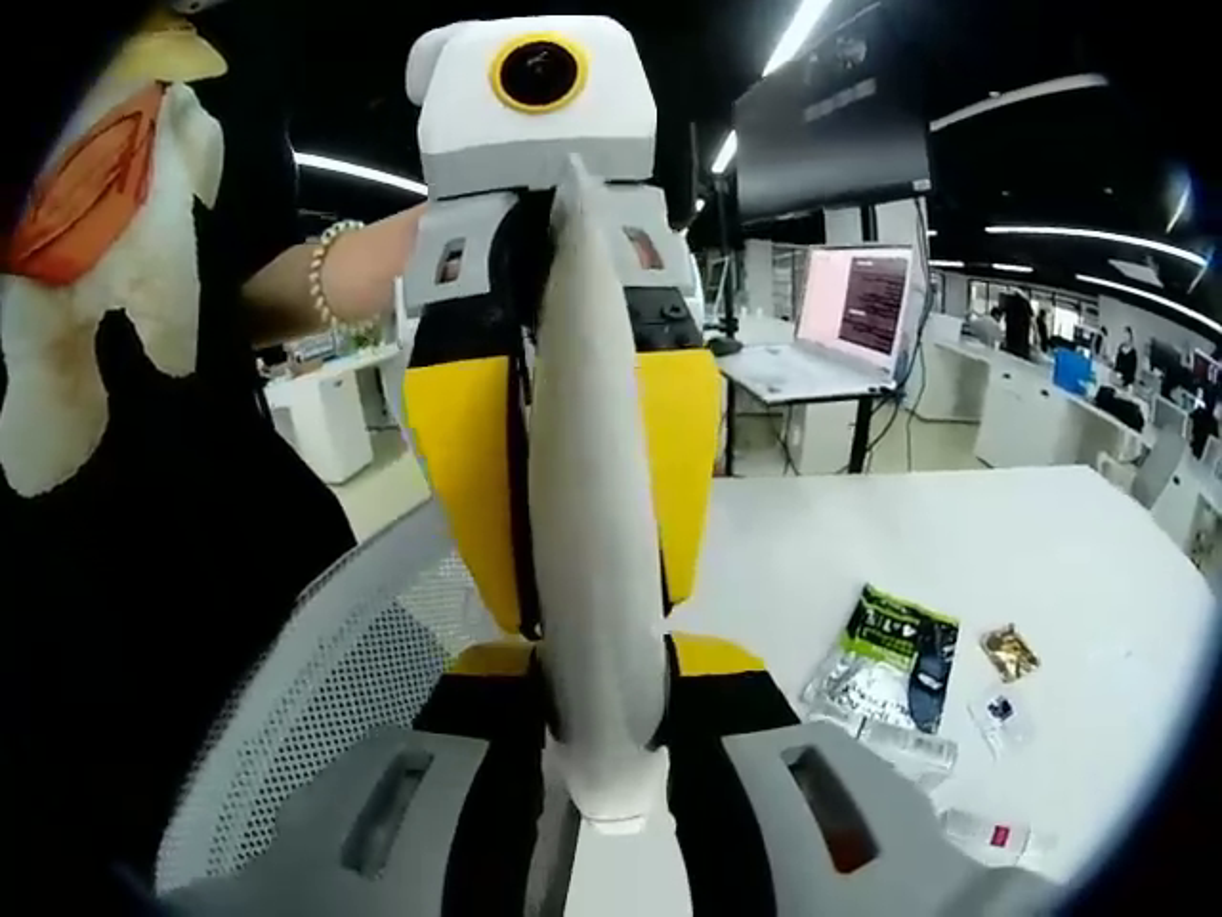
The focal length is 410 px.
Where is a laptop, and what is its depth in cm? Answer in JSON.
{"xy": [860, 323], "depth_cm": 60.3}
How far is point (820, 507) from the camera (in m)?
0.486
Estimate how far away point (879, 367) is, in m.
0.556
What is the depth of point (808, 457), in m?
2.032
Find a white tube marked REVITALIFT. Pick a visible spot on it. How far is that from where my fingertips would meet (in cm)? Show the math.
Where the fingertips would meet: at (638, 626), depth ≈ 12.8 cm
White tube marked REVITALIFT: at (592, 505), depth ≈ 6.3 cm
Forward = object depth - fingertip depth = 6.3 - 12.8 = -6.5 cm
Right of the fingertips ≈ -1.3 cm
Down from the fingertips ≈ -4.8 cm
Straight-line distance = sqrt(forward^2 + right^2 + down^2) = sqrt((-6.5)^2 + (-1.3)^2 + (-4.8)^2) = 8.2 cm
